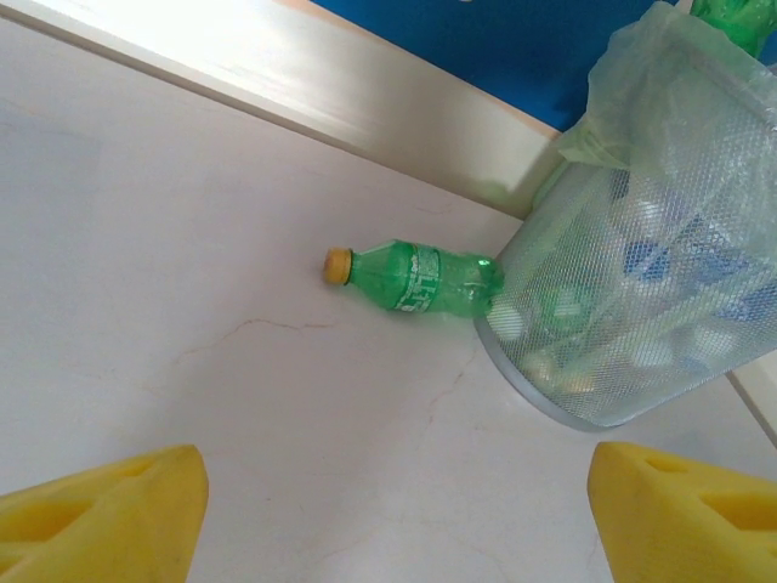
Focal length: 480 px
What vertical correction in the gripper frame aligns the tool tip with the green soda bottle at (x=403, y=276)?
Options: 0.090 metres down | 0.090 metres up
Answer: 0.090 metres down
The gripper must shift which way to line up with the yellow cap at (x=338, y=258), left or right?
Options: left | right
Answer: left
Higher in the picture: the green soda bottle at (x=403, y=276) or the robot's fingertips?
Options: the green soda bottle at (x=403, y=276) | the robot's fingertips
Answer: the green soda bottle at (x=403, y=276)
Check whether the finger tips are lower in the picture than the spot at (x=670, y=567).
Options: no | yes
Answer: no
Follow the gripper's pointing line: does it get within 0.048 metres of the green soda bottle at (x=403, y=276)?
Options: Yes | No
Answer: No
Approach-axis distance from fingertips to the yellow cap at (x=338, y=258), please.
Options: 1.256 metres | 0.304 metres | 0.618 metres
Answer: 0.304 metres
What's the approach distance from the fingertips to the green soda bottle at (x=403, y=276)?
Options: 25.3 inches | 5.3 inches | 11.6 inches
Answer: 11.6 inches
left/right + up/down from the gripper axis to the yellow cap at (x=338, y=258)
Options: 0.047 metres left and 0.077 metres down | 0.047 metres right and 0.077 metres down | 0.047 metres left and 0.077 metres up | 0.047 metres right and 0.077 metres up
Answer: 0.047 metres left and 0.077 metres down
